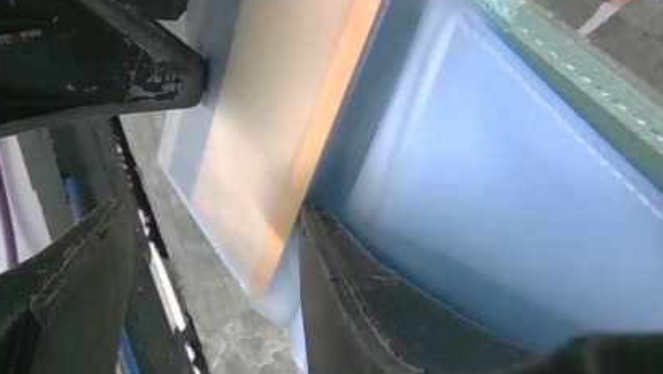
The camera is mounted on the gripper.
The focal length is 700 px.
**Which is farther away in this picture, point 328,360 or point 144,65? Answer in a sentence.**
As for point 328,360 and point 144,65, the farther away is point 144,65.

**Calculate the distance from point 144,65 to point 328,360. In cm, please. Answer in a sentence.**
The distance of point 144,65 from point 328,360 is about 8.4 cm.

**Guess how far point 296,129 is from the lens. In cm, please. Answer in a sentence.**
Point 296,129 has a depth from the camera of 14.2 cm.

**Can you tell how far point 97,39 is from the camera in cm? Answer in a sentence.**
The range from the camera to point 97,39 is 14.4 cm.

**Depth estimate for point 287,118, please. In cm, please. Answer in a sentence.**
Along the camera's viewing axis, point 287,118 is 14.3 cm out.

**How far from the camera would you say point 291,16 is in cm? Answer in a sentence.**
From the viewpoint of this photo, point 291,16 is 13.6 cm away.

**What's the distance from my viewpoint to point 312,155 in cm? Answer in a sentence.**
The distance between the lens and point 312,155 is 14.0 cm.

